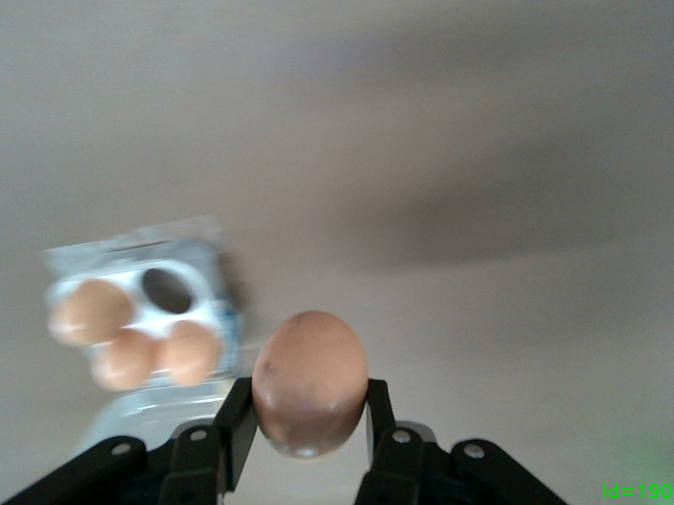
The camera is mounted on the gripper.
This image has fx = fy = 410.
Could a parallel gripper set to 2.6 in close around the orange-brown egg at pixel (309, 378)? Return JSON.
{"result": true}
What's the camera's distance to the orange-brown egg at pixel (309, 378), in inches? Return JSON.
{"result_in": 5.4}
